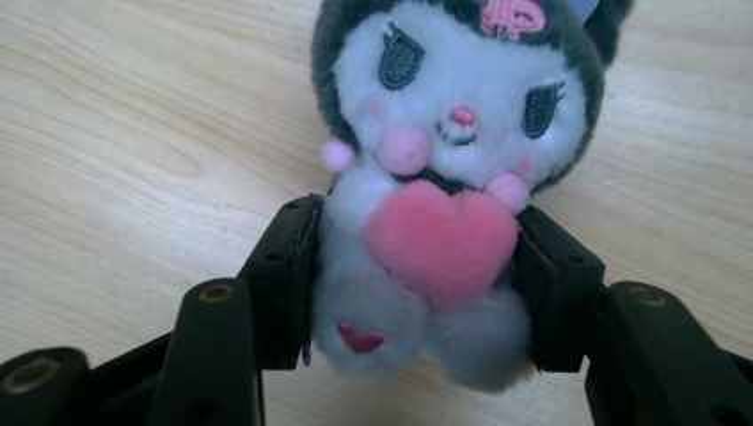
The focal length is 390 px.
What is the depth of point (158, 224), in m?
0.14
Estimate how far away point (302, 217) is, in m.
0.09
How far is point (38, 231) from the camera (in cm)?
14.3
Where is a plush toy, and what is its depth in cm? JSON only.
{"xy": [459, 82], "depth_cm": 7.3}
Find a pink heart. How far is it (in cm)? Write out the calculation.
Position in the image: (441, 238)
Opposite edges: (391, 195), (496, 276)
Apparent span = sqrt((496 - 391)^2 + (276 - 195)^2) = 133 px
Actual span: about 2.7 cm
Depth = focal length * actual span / apparent span = 390 * 2.7 / 133 = 7.9 cm
